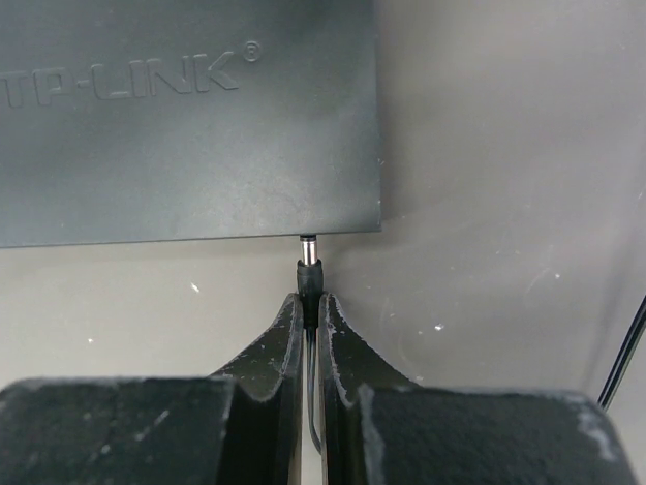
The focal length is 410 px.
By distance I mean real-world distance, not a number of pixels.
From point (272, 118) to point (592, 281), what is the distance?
12.3 cm

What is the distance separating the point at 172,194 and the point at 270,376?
73 mm

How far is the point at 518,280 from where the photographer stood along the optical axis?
0.470 feet

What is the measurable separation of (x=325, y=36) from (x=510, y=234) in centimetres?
8.9

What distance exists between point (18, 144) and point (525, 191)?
167 millimetres

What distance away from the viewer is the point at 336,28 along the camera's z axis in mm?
113

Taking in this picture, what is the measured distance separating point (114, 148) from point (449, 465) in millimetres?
128

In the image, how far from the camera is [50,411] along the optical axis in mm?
32

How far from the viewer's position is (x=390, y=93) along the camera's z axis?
13.8 cm

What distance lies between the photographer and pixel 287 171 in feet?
0.392

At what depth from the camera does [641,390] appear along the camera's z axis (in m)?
0.145

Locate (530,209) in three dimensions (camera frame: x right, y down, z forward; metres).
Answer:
(0.072, -0.011, 0.139)

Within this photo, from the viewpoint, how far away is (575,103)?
133mm

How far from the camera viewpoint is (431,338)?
0.150 meters

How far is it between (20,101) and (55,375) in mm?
110

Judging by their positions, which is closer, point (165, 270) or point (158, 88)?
point (158, 88)

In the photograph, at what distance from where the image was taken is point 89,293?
0.525 ft

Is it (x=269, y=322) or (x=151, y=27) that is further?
(x=269, y=322)

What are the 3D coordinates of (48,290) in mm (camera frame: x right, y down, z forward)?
(-111, 19, 162)

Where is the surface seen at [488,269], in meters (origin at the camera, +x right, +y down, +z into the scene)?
(0.059, 0.010, 0.144)

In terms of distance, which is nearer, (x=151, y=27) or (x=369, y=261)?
(x=151, y=27)
